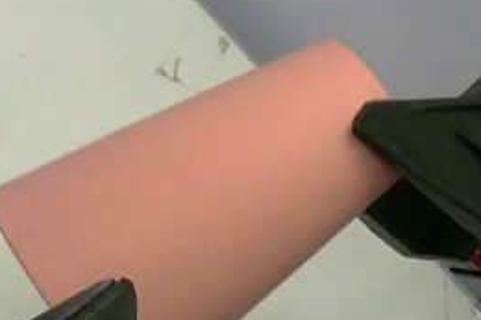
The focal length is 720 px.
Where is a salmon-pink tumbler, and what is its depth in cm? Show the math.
Position in the image: (198, 204)
Edge pixels: (61, 301), (357, 58)
Apparent span = √((357 − 61)² + (301 − 58)²) = 383 px
Real span ≈ 12.6 cm
Distance from the camera = focal length × real span ÷ apparent span = 720 × 12.6 ÷ 383 = 23.7 cm
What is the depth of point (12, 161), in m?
0.539
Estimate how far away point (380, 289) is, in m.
0.652
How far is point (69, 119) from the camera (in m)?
0.585
